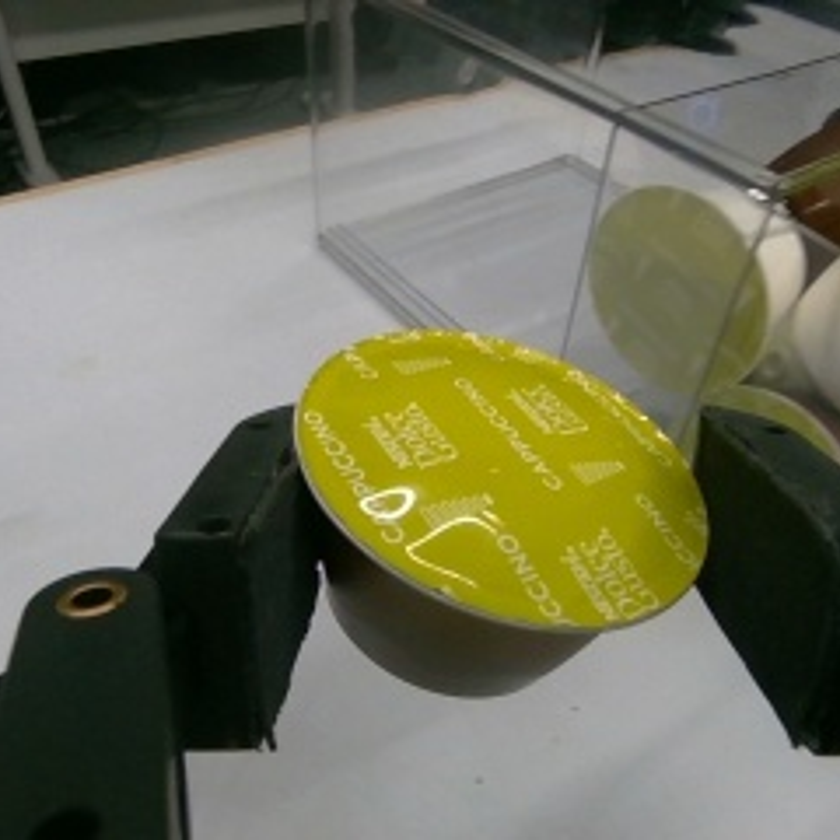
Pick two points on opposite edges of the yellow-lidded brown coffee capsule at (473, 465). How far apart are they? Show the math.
True span ≈ 5.3 cm
Edges: (308, 383), (696, 577)
Span in pixels = sqrt((696 - 308)^2 + (577 - 383)^2) = 434 px
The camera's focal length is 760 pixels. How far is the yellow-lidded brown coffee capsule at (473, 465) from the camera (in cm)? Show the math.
Depth = focal length * true span / span in pixels = 760 * 5.3 / 434 = 9.3 cm
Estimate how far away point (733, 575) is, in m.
0.091
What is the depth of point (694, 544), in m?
0.092
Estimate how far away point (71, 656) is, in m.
0.060
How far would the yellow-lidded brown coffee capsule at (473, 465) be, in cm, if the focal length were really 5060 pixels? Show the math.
Depth = focal length * true span / span in pixels = 5060 * 5.3 / 434 = 61.8 cm
